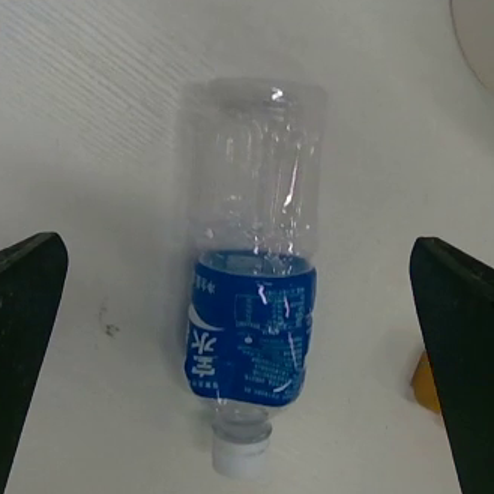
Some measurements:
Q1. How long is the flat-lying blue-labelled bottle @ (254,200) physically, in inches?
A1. 9.1 inches.

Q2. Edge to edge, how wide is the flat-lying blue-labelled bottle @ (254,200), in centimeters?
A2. 6.1 centimeters.

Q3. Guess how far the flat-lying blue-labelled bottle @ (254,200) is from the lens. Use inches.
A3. 13.2 inches.

